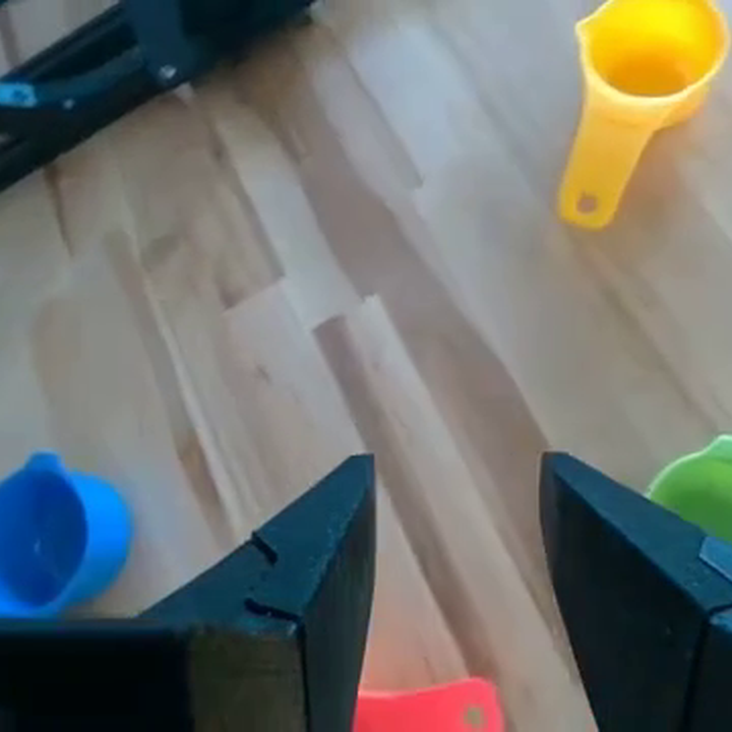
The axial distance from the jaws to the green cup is 0.161 m.
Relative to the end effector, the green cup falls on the right.
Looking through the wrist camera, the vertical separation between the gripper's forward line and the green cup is 0.107 m down.
